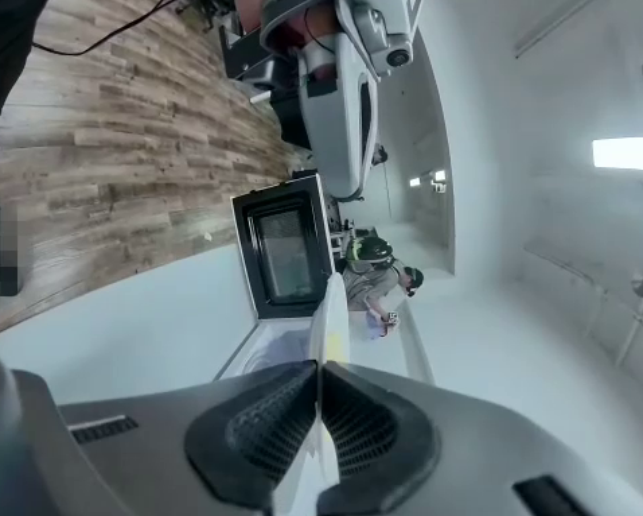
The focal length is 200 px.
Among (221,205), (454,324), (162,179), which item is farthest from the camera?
(454,324)

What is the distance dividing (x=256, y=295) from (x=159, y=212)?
97.4 cm

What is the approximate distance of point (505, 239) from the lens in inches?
80.77

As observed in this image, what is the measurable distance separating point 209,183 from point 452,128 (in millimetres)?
2575

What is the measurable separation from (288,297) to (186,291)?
264 millimetres

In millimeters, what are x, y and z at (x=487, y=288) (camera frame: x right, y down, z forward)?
(2117, 381, 2144)

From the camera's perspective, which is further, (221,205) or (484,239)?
(484,239)

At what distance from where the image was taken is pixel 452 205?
7.148ft

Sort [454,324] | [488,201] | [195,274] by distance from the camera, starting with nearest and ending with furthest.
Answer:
[195,274]
[454,324]
[488,201]

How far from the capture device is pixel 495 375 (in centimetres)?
109.6

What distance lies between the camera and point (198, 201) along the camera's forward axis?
4.378 ft

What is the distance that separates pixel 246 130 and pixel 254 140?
0.180 m

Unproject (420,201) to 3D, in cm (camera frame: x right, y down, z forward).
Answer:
(254.5, -147.4, 485.8)

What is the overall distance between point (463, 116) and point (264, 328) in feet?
9.295

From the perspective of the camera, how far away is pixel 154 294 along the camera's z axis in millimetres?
290

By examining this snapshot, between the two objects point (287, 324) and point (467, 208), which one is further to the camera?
point (467, 208)

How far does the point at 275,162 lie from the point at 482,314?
321.3cm

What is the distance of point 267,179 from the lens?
2.451 metres

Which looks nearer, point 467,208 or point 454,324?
point 454,324

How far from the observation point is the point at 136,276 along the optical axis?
26.2cm

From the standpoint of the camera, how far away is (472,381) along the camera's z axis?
1.128m

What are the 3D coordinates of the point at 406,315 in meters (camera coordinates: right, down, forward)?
(1.007, 0.679, 2.232)

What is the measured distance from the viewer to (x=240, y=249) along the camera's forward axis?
1.775 feet
